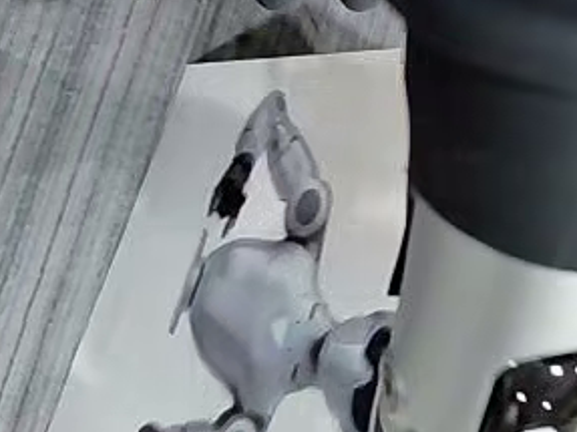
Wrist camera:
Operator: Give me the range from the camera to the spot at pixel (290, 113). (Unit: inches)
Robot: 20 in
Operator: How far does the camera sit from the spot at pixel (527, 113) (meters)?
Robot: 0.06 m
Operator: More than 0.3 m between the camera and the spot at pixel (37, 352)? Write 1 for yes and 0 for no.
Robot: 1
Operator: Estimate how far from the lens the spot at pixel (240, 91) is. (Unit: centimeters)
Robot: 59 cm
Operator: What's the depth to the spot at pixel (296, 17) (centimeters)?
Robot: 73 cm
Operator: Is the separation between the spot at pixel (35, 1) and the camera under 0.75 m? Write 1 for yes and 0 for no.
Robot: 1
